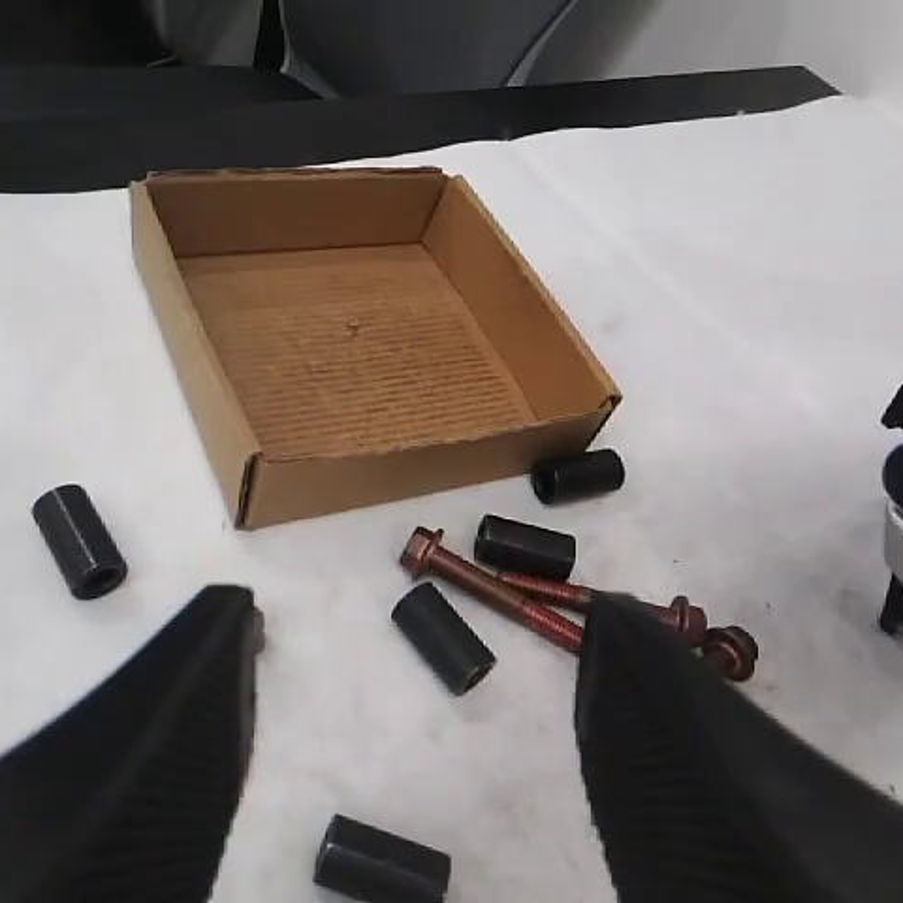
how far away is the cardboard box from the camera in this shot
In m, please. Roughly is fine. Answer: 0.33 m
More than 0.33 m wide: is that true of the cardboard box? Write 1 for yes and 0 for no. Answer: 0
